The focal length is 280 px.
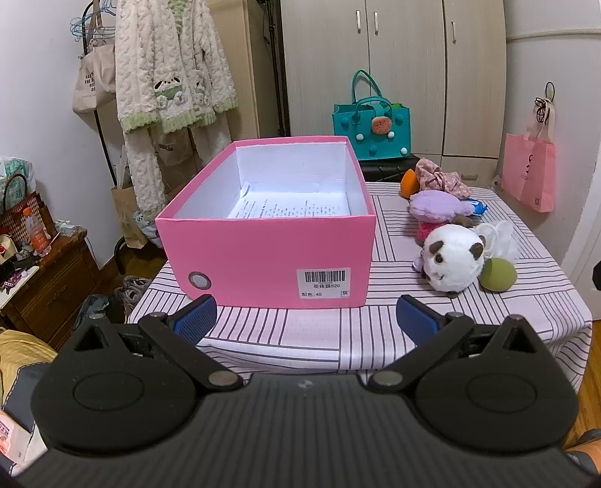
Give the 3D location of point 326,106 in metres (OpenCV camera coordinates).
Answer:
(0.096, -0.529, 1.092)

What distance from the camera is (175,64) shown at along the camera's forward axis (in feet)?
2.583

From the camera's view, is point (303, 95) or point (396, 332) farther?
point (303, 95)

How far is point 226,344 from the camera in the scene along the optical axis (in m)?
0.248

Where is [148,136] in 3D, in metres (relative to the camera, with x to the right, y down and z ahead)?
(-0.538, -0.332, 0.821)

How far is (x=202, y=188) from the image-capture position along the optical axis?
35.1 centimetres

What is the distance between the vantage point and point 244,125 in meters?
1.264

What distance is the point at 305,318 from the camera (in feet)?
0.903

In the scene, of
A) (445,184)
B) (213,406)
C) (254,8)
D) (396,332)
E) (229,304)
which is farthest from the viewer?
(254,8)

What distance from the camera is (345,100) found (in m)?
1.073

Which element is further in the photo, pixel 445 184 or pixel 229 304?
pixel 445 184

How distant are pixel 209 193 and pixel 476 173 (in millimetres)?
1312

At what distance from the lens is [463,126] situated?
42.52 inches

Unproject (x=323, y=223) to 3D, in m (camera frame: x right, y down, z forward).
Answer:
(0.016, -0.007, 0.228)

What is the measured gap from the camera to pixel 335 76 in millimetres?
1020

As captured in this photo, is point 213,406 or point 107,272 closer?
point 213,406

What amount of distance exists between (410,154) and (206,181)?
969 mm

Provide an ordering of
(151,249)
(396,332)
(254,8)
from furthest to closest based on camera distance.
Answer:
1. (151,249)
2. (254,8)
3. (396,332)

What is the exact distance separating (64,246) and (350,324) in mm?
953

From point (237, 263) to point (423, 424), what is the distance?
9.22 inches

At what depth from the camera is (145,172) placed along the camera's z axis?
0.851m

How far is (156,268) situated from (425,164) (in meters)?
1.439

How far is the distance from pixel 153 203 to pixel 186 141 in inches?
20.10
